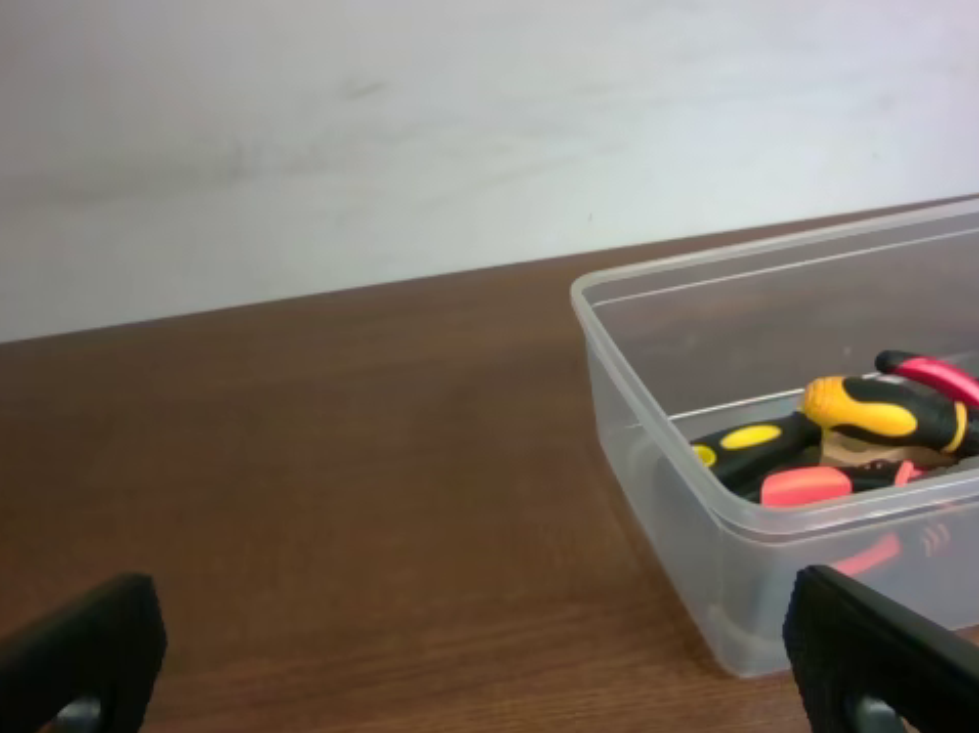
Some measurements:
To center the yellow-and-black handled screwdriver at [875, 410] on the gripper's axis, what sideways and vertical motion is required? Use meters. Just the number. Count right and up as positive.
(0.186, -0.081)
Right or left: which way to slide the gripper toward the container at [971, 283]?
right
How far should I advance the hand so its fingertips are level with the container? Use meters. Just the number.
0.288
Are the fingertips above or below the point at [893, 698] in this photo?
above
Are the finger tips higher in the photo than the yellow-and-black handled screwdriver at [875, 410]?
no
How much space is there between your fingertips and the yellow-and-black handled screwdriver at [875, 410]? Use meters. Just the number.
0.285
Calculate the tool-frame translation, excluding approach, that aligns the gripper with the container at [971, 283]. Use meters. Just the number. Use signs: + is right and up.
(0.280, -0.048)
